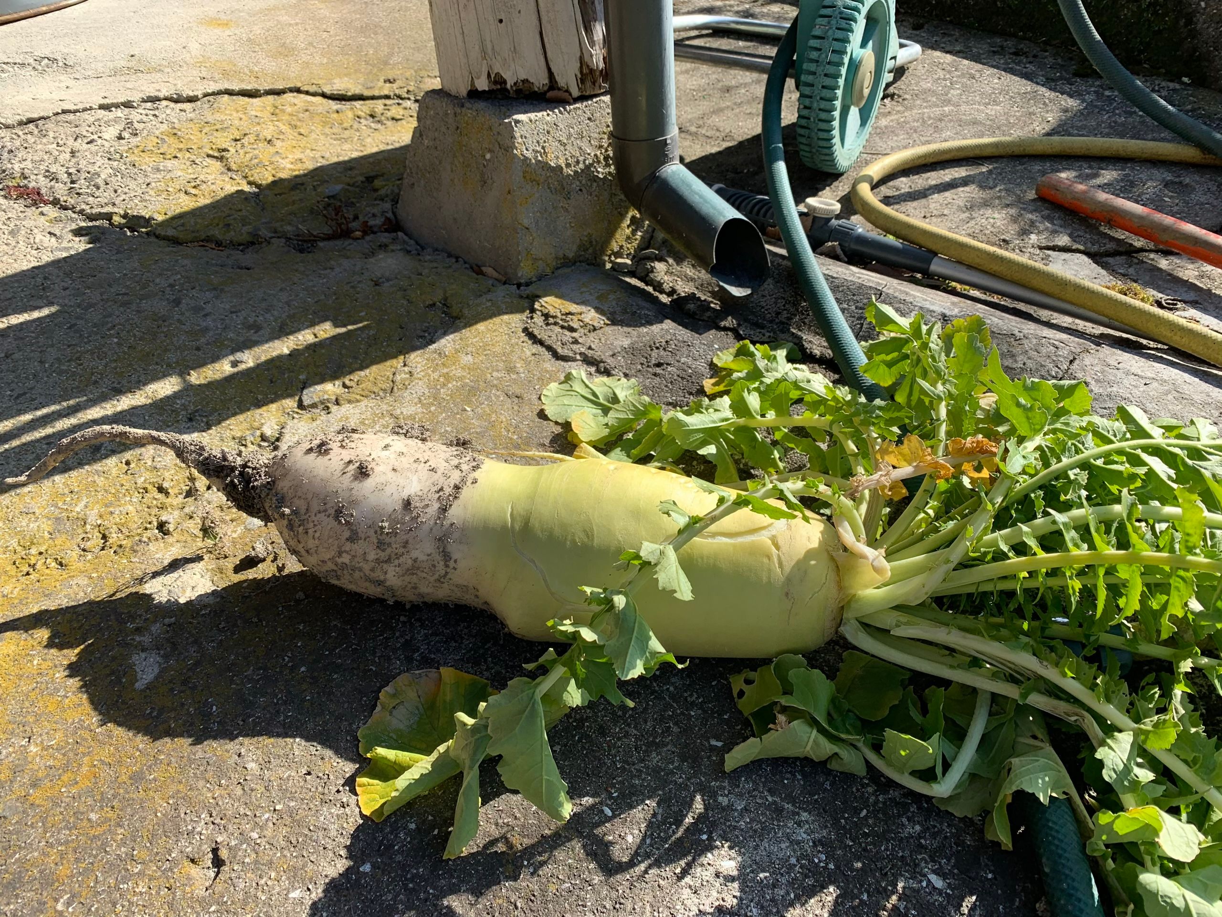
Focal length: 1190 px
Prompt: The concrete base block is how far from the camera?
Response: In camera coordinates, the concrete base block has a depth of 36in.

Prompt: In this photo, does the green garden hose at pixel [797, 236] lie less than 10in from the point the shot was taken from?
Response: No.

Prompt: distance from camera to the white radish root?
Response: The distance from the camera to the white radish root is 26in.

Prompt: how far between the green garden hose at pixel [797, 236] and the white radish root at pixel [520, 537]
Response: Straight-line distance, the green garden hose at pixel [797, 236] to the white radish root at pixel [520, 537]: 14in.

Prompt: Need depth of the leaf stem at pixel [967, 677] from the camera.
Response: Measured from the camera, the leaf stem at pixel [967, 677] is 25in away.

